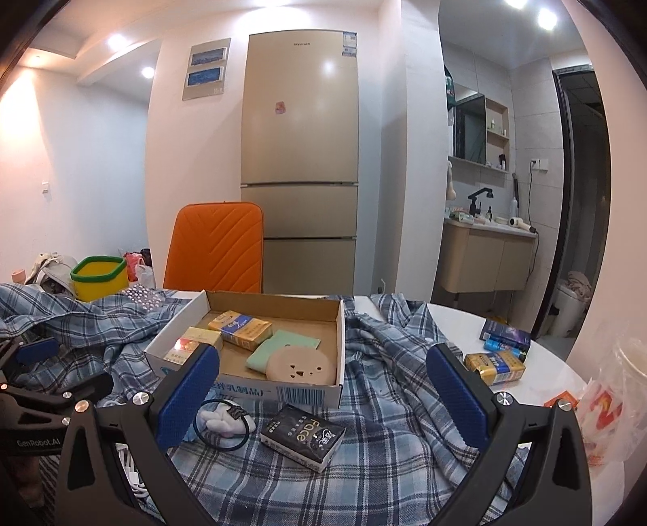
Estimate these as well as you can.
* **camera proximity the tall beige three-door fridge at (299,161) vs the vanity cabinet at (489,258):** The tall beige three-door fridge.
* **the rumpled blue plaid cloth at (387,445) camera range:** 181 mm.
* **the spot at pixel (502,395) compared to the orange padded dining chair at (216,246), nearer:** The spot at pixel (502,395).
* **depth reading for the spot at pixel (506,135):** 1322 mm.
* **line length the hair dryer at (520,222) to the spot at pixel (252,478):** 1947 mm.
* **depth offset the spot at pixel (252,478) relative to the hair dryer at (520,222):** -1180 mm.
